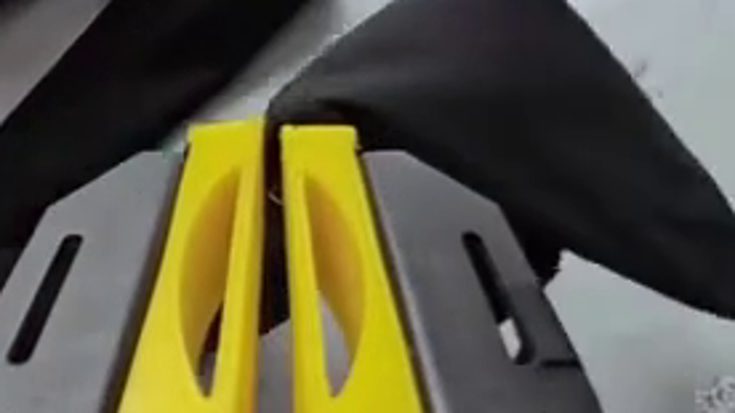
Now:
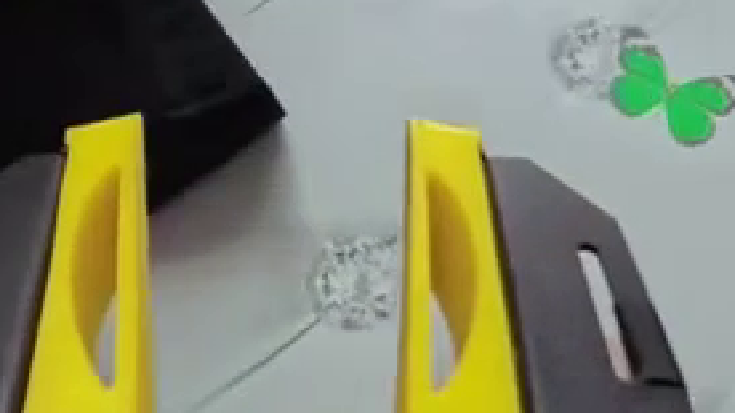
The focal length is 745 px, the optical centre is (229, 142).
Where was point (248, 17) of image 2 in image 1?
out of view
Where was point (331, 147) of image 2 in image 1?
out of view
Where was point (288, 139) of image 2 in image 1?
out of view
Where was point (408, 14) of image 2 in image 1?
out of view
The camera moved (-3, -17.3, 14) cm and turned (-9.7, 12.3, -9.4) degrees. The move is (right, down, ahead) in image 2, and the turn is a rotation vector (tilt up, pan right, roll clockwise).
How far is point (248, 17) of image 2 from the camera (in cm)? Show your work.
In image 1: out of view, so can't triangulate
Depth by eye ≈ 35.0 cm
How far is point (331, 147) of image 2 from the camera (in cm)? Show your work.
In image 1: out of view, so can't triangulate
Depth by eye ≈ 31.3 cm
